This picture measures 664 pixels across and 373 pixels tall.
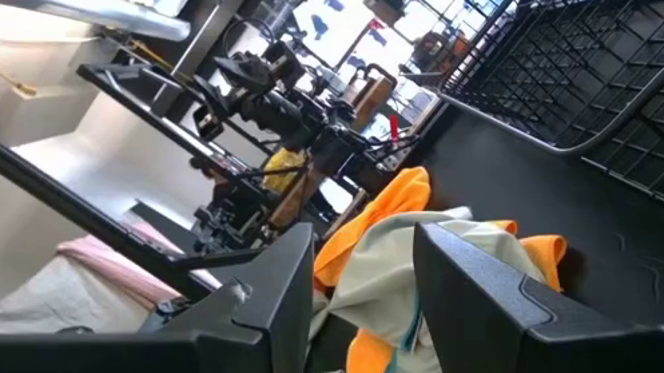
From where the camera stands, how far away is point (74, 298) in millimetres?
2874

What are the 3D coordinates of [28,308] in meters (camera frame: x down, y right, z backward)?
(0.746, -1.862, -2.680)

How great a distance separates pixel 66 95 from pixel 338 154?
4.240 m

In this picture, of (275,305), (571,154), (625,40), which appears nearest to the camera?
(275,305)

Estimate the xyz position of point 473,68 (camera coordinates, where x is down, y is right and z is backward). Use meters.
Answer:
(-0.206, 0.248, -0.753)

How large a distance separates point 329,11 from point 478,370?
4.391m

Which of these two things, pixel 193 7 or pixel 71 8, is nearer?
pixel 71 8

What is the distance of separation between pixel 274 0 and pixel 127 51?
1555 millimetres

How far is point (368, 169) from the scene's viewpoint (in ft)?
2.511

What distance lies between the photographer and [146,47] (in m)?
4.358

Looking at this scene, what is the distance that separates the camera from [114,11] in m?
2.933

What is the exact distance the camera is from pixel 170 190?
4153mm

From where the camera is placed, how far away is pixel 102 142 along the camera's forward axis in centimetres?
418.7

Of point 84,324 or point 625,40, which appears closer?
point 625,40

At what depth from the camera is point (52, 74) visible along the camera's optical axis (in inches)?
148.52

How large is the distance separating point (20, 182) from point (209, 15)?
3.983 m

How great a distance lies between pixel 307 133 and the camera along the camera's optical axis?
0.727m

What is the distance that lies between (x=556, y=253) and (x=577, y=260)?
0.015 metres

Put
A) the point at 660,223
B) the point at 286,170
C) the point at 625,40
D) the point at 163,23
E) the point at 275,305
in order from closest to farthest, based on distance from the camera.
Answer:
the point at 275,305
the point at 660,223
the point at 625,40
the point at 286,170
the point at 163,23

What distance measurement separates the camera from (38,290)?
2767 mm

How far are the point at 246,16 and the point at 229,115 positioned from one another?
4033mm

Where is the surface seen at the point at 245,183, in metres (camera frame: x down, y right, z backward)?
(-0.014, -0.405, -2.037)
